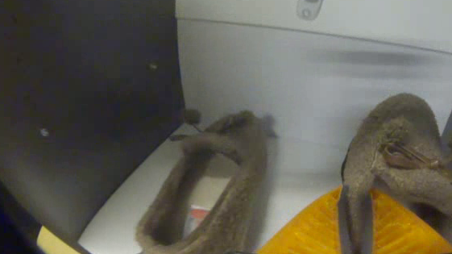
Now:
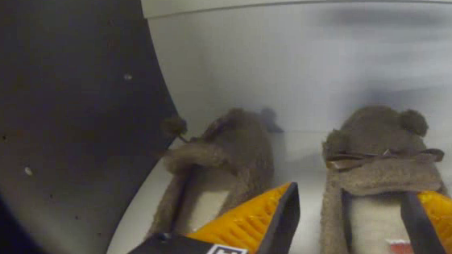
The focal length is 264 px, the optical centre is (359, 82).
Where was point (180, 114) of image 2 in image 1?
[189, 107]
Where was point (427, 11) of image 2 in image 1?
[417, 55]
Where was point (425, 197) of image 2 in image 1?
[379, 203]
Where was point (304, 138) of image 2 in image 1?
[297, 145]
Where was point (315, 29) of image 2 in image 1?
[321, 56]
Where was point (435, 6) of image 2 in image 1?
[424, 52]
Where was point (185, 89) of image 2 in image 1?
[198, 86]
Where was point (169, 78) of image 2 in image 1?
[185, 75]
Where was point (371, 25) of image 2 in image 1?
[368, 60]
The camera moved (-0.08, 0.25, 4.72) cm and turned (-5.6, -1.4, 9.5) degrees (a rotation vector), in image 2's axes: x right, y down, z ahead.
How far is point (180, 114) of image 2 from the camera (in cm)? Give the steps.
In image 1: (189, 107)
Lens distortion: too large to triangulate
Estimated depth ≈ 27.5 cm
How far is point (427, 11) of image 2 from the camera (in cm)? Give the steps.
In image 1: (417, 55)
Lens distortion: too large to triangulate
Estimated depth ≈ 22.9 cm
